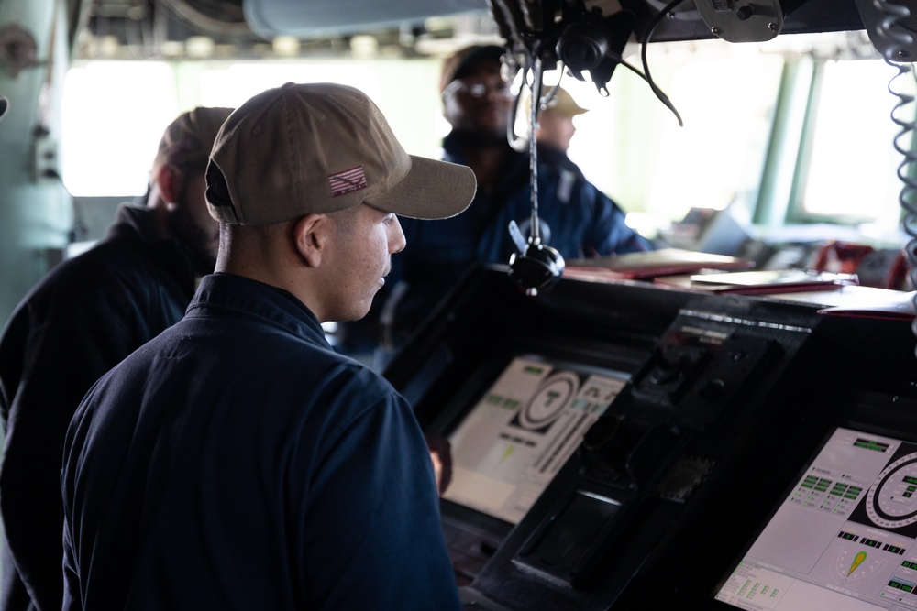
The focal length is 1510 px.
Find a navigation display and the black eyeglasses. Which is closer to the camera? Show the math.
Navigation display: at (524, 433), depth ≈ 188.4 cm
Black eyeglasses: at (479, 89), depth ≈ 268.1 cm
Comparison: 188.4 < 268.1
Closer to the camera: navigation display
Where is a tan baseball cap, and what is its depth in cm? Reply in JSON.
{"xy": [323, 161], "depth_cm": 137.1}
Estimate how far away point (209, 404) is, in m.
1.342
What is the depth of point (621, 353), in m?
1.879
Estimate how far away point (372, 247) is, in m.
1.424
